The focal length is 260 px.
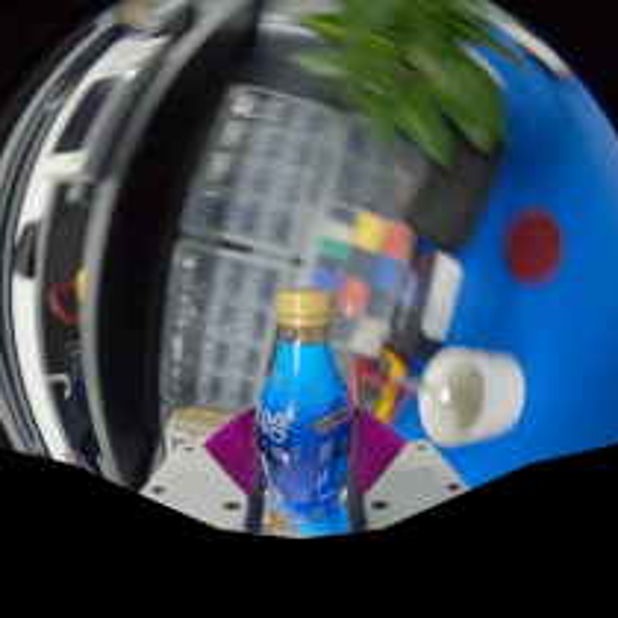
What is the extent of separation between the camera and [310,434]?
3.85 inches

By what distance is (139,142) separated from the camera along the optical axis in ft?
0.663

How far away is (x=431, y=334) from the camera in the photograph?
315 millimetres

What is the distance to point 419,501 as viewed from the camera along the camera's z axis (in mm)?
55

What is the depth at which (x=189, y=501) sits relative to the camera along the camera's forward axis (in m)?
0.054

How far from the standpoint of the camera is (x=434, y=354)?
1.052 ft

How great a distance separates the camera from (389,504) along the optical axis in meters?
0.057
